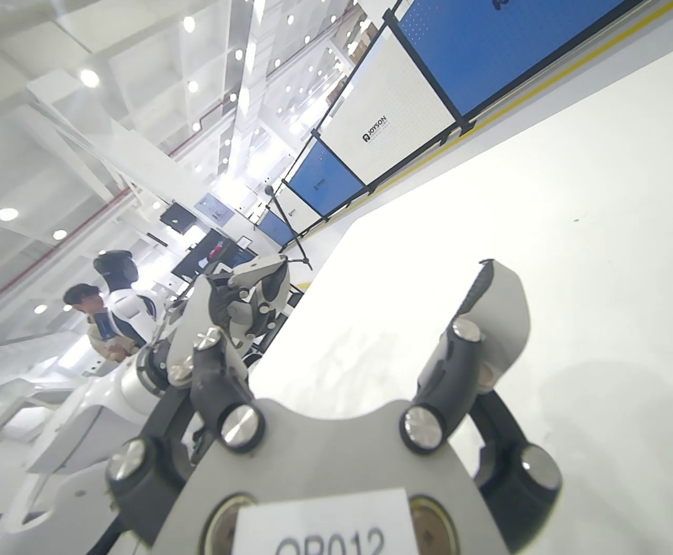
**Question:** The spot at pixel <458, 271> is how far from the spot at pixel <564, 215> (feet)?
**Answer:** Roughly 0.3 feet.

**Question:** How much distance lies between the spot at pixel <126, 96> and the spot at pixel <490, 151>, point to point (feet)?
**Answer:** Roughly 24.6 feet.

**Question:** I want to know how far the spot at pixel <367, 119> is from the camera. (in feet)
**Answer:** Roughly 8.1 feet.

